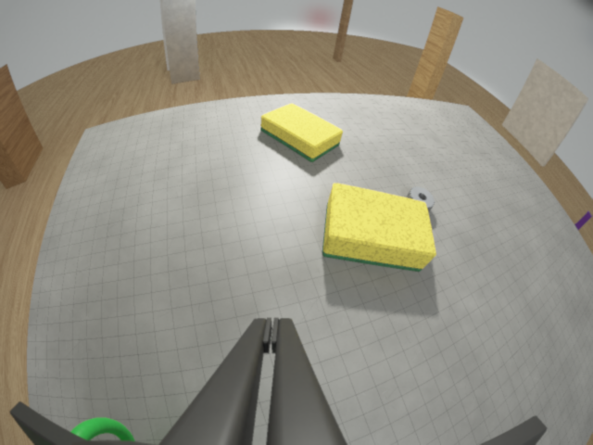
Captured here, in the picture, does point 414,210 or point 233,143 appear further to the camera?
point 233,143

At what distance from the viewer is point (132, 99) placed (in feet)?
5.83

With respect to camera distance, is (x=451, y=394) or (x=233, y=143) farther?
(x=233, y=143)

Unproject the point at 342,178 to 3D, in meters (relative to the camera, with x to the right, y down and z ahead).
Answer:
(0.055, -0.053, 0.309)

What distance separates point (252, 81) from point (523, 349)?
7.912ft

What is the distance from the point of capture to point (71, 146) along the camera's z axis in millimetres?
1370

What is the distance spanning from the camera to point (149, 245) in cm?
22.6

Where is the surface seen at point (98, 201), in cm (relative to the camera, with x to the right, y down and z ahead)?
(-23.5, -2.5, 24.9)

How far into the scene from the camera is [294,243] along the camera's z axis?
0.809 ft

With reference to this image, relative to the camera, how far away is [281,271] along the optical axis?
22.8 centimetres

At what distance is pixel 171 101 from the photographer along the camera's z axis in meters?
1.76

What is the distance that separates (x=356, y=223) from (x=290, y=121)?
0.18 m

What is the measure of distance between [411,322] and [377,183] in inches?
6.82

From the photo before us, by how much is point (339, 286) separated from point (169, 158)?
0.26m

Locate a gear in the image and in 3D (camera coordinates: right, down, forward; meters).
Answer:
[422, 196], at (0.152, -0.032, 0.291)

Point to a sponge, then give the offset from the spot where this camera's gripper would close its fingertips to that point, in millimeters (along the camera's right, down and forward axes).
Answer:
(377, 229), offset (82, -38, 115)

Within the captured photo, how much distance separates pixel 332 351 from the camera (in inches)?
7.42

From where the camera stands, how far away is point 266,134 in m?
0.35

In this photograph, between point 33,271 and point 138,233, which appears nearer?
point 138,233
